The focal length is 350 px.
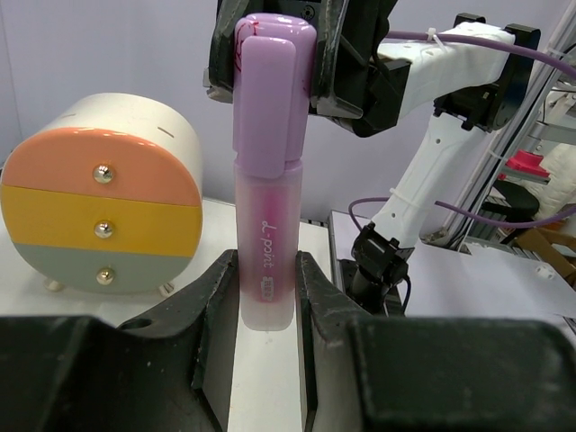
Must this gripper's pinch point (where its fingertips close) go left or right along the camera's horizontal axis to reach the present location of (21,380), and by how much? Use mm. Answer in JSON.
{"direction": "left", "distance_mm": 18}

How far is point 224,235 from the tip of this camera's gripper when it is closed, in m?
0.562

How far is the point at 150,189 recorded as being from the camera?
419 millimetres

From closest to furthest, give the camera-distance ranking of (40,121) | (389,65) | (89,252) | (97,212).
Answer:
(389,65), (97,212), (89,252), (40,121)

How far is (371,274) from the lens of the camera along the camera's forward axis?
0.568 meters

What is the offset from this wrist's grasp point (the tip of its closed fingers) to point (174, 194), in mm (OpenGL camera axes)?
(-125, 47, -280)

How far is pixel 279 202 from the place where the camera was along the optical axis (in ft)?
0.412

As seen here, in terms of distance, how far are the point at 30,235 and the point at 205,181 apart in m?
0.448

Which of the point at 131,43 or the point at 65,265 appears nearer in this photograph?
the point at 65,265

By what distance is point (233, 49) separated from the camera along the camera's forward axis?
0.100m

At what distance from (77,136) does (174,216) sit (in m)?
0.137

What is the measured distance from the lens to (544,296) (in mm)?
771

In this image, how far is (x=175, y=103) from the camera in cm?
75.5

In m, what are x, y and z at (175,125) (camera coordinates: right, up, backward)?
(-0.146, 0.131, -0.490)

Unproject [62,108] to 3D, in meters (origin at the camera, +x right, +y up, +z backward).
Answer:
(-0.482, 0.244, -0.770)

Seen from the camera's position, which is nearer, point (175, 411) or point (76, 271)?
point (175, 411)

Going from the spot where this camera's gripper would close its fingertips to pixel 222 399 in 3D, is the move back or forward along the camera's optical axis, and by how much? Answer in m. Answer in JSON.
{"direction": "back", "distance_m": 0.051}

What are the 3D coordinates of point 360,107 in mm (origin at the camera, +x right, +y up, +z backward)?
(37, 52, -165)

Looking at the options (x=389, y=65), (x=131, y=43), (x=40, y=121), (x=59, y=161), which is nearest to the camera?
(x=389, y=65)

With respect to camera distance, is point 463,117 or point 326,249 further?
point 326,249

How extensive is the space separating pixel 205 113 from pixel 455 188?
0.577 metres

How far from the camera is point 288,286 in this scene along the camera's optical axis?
0.147m

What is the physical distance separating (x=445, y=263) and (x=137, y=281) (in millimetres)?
647

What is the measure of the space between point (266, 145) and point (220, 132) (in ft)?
2.313

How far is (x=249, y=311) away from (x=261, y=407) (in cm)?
33.4

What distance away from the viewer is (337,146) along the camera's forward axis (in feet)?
2.592

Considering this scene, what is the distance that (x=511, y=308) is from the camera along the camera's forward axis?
27.94 inches
